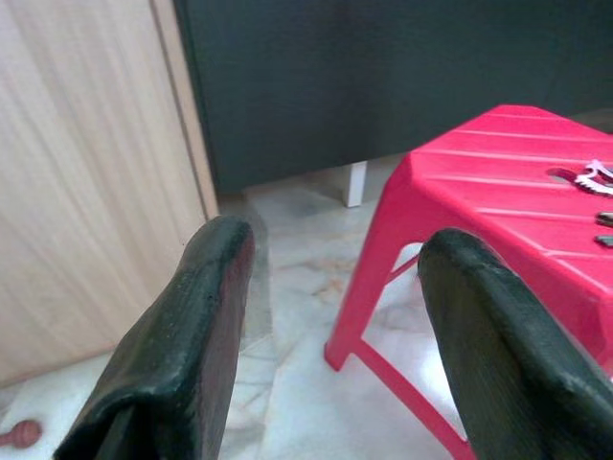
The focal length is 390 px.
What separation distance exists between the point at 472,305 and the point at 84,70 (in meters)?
0.420

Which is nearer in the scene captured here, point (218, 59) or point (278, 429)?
point (218, 59)

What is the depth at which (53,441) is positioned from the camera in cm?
62.7

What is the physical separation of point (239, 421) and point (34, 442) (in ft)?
1.069

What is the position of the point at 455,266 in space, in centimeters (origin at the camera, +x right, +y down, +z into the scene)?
(3.1, 0.8, 8.2)

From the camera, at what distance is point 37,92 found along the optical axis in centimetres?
36.9

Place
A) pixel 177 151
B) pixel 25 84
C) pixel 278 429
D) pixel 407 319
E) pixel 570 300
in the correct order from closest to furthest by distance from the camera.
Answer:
pixel 570 300 < pixel 25 84 < pixel 177 151 < pixel 278 429 < pixel 407 319

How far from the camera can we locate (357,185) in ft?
3.252

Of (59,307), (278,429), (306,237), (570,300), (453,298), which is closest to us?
(453,298)

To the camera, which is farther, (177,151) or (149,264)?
(149,264)

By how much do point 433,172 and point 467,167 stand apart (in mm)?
43

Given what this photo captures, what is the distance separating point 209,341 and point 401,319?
2.607ft

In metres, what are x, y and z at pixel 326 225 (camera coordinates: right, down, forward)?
(0.048, -0.011, 1.004)

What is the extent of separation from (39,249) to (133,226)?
0.114 meters

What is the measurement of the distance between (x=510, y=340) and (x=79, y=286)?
60.7 cm

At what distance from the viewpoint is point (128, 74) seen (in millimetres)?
387

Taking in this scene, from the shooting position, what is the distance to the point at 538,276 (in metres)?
0.330

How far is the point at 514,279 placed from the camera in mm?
73

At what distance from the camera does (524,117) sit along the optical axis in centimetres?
51.7

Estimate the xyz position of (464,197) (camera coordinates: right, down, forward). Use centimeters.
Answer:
(15.8, -3.3, 39.0)

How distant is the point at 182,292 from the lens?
6.6cm

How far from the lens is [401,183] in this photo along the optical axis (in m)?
0.427

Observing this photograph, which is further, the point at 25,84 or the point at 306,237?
the point at 306,237
